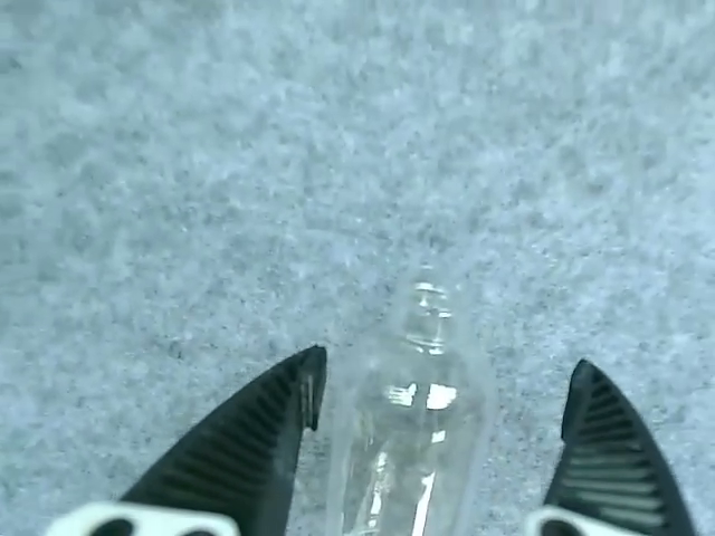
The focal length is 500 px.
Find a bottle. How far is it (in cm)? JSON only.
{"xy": [418, 404], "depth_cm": 15.4}
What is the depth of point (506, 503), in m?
0.173
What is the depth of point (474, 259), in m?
0.138
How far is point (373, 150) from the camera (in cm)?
12.6
